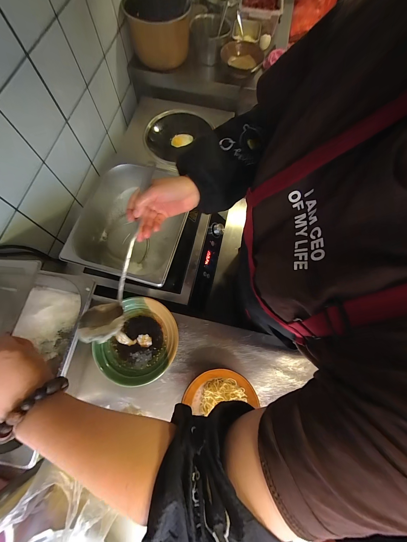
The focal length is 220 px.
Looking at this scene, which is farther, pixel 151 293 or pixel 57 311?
pixel 151 293

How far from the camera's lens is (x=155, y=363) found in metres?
0.487

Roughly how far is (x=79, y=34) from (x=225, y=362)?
3.201 ft

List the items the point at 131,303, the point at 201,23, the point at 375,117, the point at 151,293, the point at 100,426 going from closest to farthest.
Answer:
the point at 375,117
the point at 100,426
the point at 131,303
the point at 151,293
the point at 201,23

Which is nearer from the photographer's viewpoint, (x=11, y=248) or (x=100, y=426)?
(x=100, y=426)

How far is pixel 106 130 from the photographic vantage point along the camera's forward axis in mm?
832

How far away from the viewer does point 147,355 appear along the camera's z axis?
493 mm

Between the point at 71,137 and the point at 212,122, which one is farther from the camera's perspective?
the point at 212,122

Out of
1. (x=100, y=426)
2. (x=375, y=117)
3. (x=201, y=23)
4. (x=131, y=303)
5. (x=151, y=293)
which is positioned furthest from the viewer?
(x=201, y=23)

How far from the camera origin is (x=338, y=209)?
0.197m

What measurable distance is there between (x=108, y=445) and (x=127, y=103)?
3.872ft

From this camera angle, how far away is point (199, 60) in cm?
86.2

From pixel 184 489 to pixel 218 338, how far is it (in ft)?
1.222

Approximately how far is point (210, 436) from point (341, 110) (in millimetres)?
316

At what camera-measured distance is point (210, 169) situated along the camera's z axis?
0.336m

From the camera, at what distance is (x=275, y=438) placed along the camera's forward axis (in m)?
0.164

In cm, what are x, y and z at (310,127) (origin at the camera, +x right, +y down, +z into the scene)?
(10.9, -14.7, 22.1)

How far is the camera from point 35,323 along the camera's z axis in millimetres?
522

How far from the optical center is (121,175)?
63.8cm

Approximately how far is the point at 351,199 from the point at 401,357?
0.408 feet

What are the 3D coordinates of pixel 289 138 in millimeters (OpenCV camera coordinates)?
(96, -147, 241)

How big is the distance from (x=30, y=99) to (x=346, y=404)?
35.72 inches

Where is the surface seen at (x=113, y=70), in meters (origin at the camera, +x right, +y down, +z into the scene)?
(-0.377, -0.845, 0.915)
